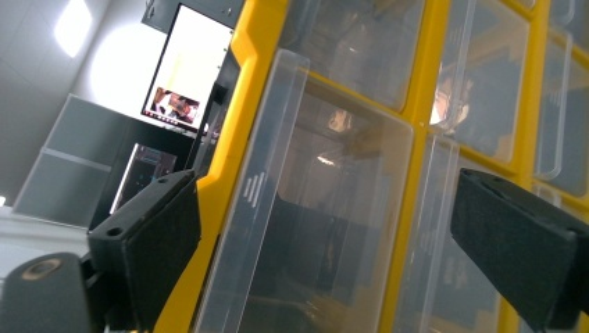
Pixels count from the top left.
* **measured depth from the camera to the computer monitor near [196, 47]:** 1591 mm.
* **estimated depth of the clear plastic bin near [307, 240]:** 139 mm.
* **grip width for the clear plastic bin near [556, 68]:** 16 mm.
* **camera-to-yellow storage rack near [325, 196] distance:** 145 mm.
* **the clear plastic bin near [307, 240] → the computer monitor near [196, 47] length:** 1679 mm.
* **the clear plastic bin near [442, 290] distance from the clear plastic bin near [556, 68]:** 184 mm.
